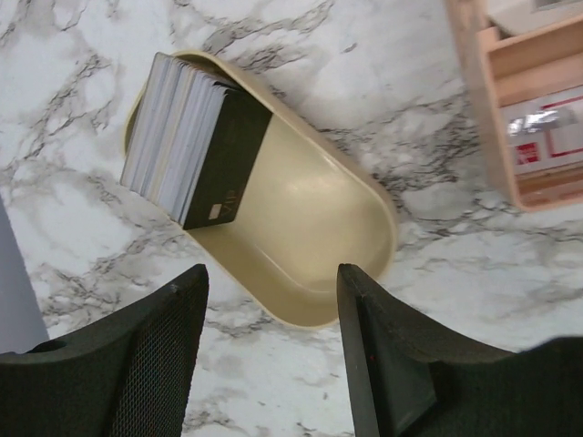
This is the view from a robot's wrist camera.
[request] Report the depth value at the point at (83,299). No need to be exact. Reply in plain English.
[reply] Looking through the camera, the point at (83,299) is about 36 cm away.
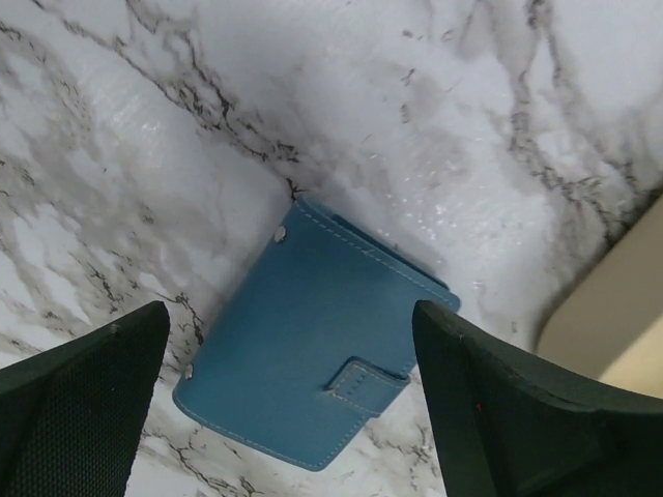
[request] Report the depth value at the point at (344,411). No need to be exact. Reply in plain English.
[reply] Looking through the camera, the point at (344,411) is about 19 cm away.
